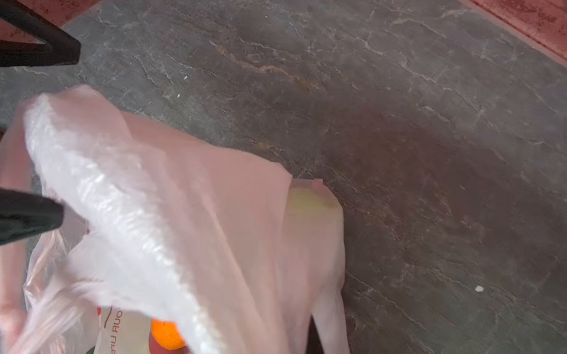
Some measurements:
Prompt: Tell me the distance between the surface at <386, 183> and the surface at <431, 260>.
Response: ~8.7cm

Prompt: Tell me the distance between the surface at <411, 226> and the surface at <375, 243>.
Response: ~4.3cm

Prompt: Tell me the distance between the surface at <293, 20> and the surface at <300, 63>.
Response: ~7.9cm

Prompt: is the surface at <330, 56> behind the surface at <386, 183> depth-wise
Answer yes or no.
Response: yes

